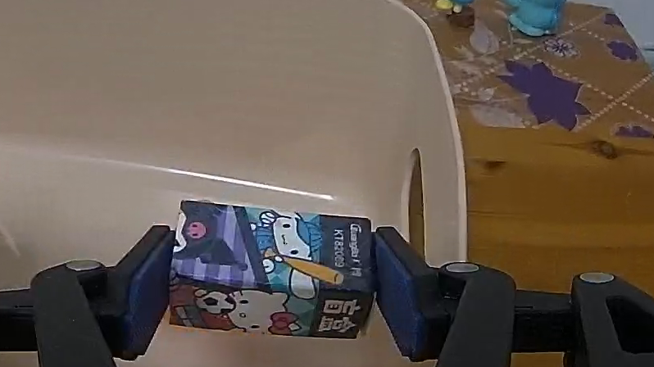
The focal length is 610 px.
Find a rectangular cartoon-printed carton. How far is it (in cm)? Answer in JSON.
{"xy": [274, 279], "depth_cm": 12.6}
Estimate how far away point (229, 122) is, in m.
0.307
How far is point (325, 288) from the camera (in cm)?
12.5
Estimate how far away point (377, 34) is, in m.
0.259
